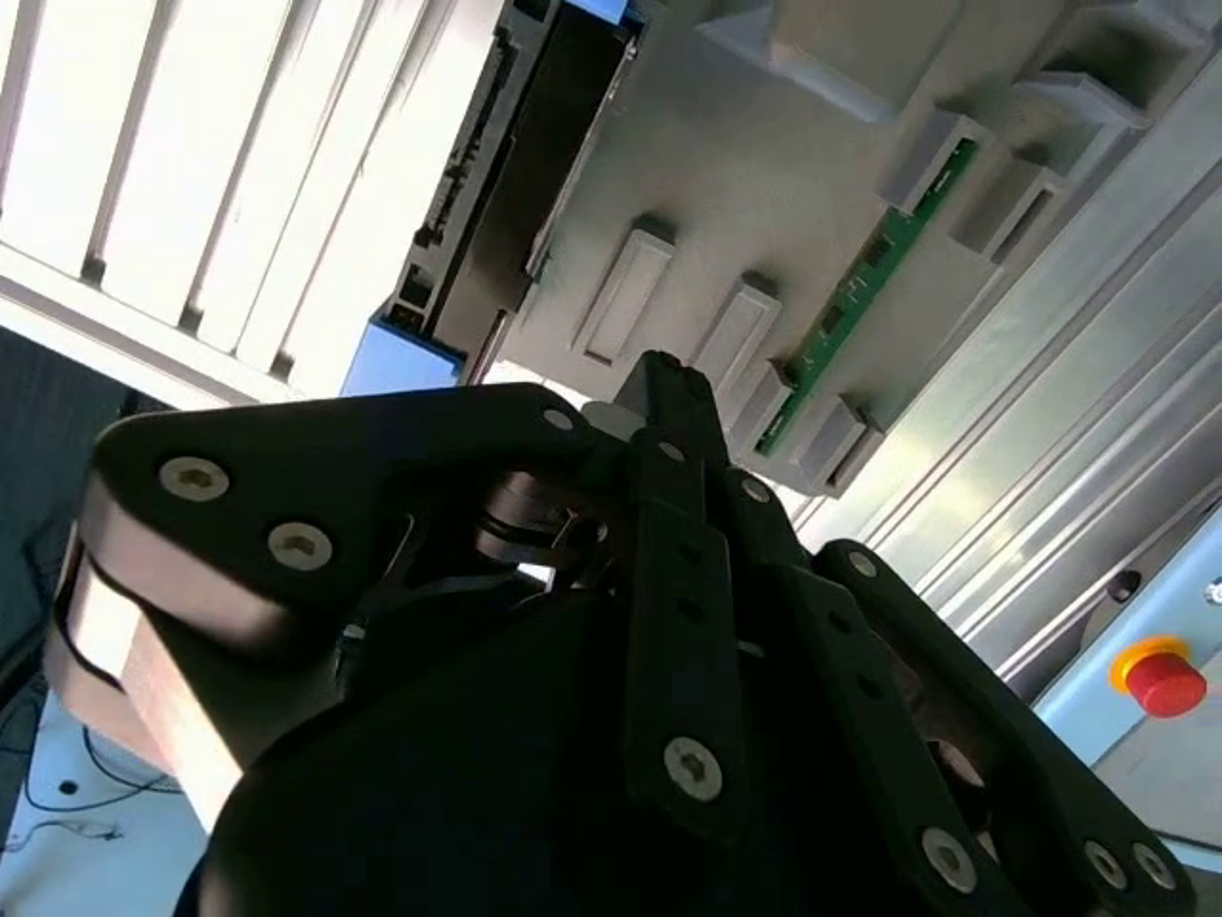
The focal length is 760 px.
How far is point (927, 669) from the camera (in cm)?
10.6
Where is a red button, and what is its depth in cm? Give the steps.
Position in the image: (1165, 682)
Edge pixels: (1141, 702), (1190, 667)
Size in pixels = sqrt((1190 - 1141)^2 + (702 - 667)^2) = 60 px
True size: about 2.6 cm
Depth = focal length * true size / size in pixels = 760 * 2.6 / 60 = 32.9 cm
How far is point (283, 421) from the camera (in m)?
0.091
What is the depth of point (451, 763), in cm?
6.4
